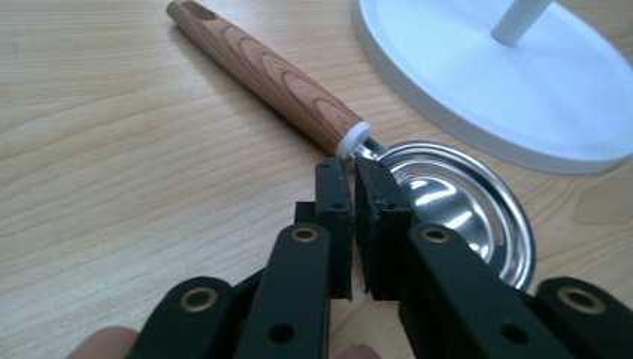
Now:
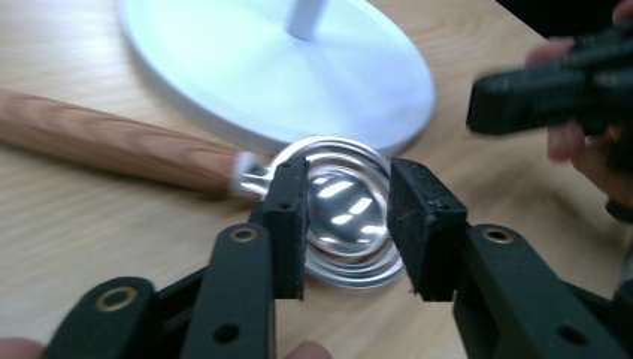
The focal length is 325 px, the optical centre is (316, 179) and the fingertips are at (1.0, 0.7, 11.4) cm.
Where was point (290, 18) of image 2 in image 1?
[498, 22]
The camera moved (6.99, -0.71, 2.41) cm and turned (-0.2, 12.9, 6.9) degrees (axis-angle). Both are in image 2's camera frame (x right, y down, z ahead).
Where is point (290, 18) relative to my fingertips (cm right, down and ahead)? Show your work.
Same point in image 1: (498, 22)
Lens distortion: small
With the camera's turn undone = (498, 22) rotated by (0.2, -12.9, -6.9) degrees = (394, 19)
Parallax in x = 394 − 290 = 104 px
Pixels from centre = 394 − 316 = 78 px
Depth = (focal length × move right − pixels from centre × move ahead) / parallax = (325 × 6.99 − 78 × 2.41) / 104 = (2271.75 − 187.98) / 104 = 2083.77 / 104 = 20.0 cm
Right of the camera = (x − centre x) × depth / focal length = (290 − 316) × 20.0 / 325 = -1.6 cm
Down from the camera = (y − centre y) × depth / focal length = (18 − 179) × 20.0 / 325 = -9.9 cm
From the fingertips = (right, down, depth) − fingertips = (-1.6, -9.9, 20.0) − (1.0, 0.7, 11.4) = (-2.6, -10.6, 8.6) cm
Between the fingers? no
